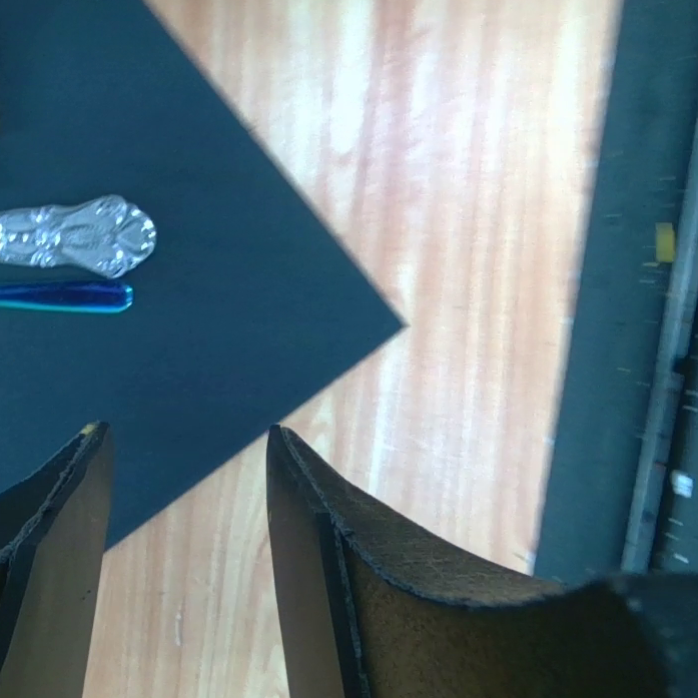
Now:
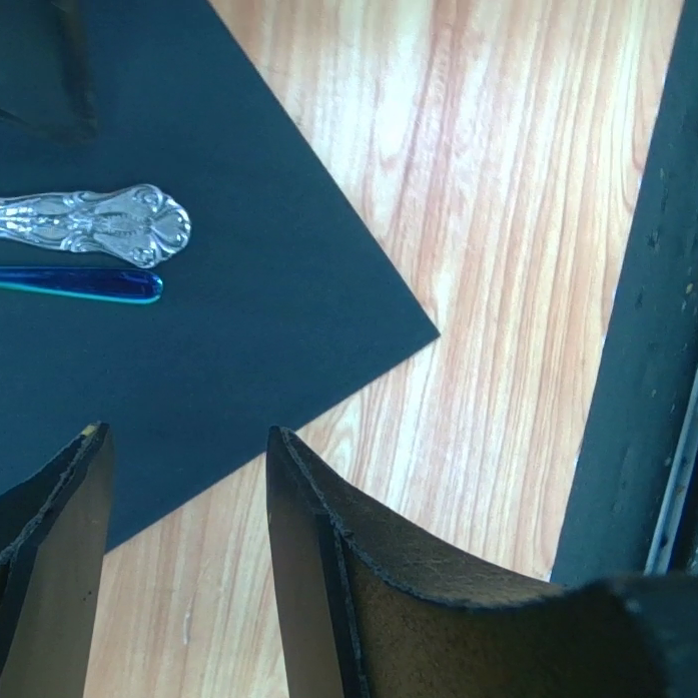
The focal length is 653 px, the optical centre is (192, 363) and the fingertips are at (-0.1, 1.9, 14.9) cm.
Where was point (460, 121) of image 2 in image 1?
[412, 115]
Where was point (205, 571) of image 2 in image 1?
[193, 571]
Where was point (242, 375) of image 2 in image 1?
[216, 376]
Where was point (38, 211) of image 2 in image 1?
[7, 228]
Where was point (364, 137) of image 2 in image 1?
[319, 136]
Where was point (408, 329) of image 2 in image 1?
[375, 321]
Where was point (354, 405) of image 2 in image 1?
[327, 399]
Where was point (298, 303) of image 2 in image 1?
[266, 303]
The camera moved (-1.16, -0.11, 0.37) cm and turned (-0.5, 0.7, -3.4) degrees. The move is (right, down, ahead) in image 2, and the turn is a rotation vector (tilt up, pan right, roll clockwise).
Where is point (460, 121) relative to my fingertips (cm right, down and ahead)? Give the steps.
Match in image 1: (412, 115)
Lens distortion: small
Corrected for the turn = (412, 115) rotated by (0.5, -0.7, 3.4) degrees = (418, 123)
Parallax in x = 418 - 460 = -42 px
Pixels from centre = 418 - 192 = 226 px
Depth = (focal length · move right - pixels from centre · move ahead) / parallax = (653 · (-1.16) - 226 · 0.37) / (-42) = (-757.48 - 83.62) / (-42) = -841.1 / (-42) = 20.0 cm
Right of the camera = (x - centre x) · depth / focal length = (460 - 192) · 20.0 / 653 = 8.2 cm
Down from the camera = (y - centre y) · depth / focal length = (121 - 363) · 20.0 / 653 = -7.4 cm
Offset = (right, down, depth) - fingertips = (8.2, -7.4, 20.0) - (-0.1, 1.9, 14.9) = (8.3, -9.3, 5.1) cm
Between the fingers? no
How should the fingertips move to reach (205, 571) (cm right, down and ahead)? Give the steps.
Match in image 1: (193, 571)
Lens distortion: small
Corrected for the turn = (193, 571) rotated by (0.5, -0.7, 3.4) degrees = (173, 564)
Parallax in x = 173 - 205 = -32 px
Pixels from centre = 173 - 192 = -19 px
Depth = (focal length · move right - pixels from centre · move ahead) / parallax = (653 · (-1.16) - (-19) · 0.37) / (-32) = (-757.48 - (-7.03)) / (-32) = -750.45 / (-32) = 23.5 cm
Right of the camera = (x - centre x) · depth / focal length = (205 - 192) · 23.5 / 653 = 0.5 cm
Down from the camera = (y - centre y) · depth / focal length = (571 - 363) · 23.5 / 653 = 7.5 cm
Offset = (right, down, depth) - fingertips = (0.5, 7.5, 23.5) - (-0.1, 1.9, 14.9) = (0.6, 5.6, 8.6) cm
Between the fingers? no
